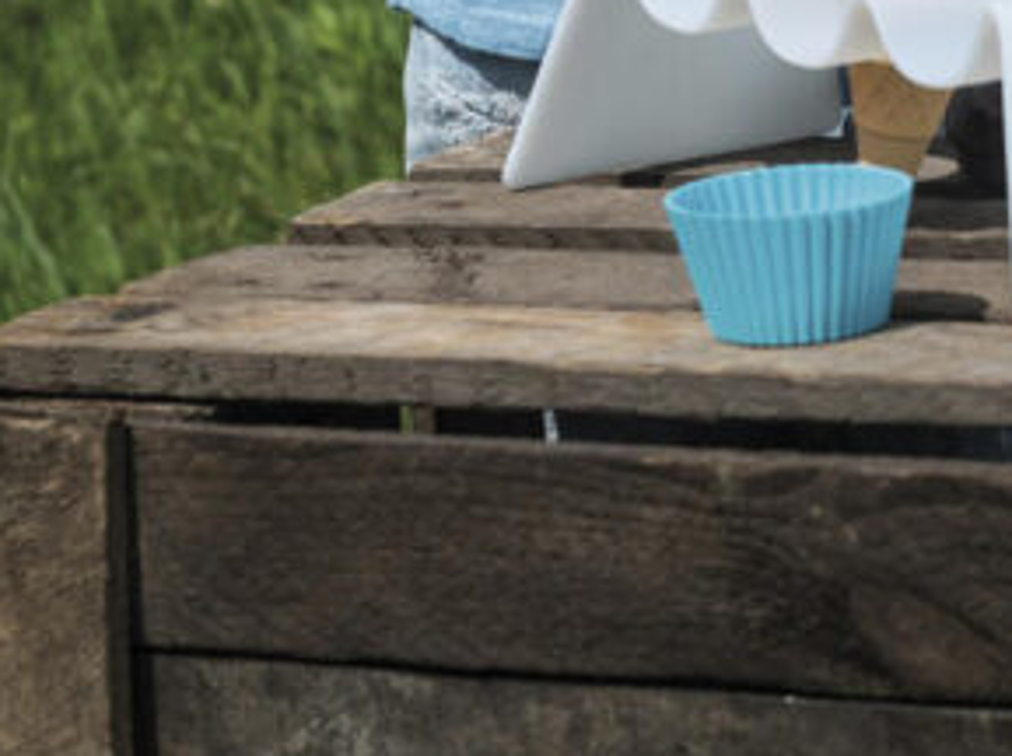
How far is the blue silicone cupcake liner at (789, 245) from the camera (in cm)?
185.4
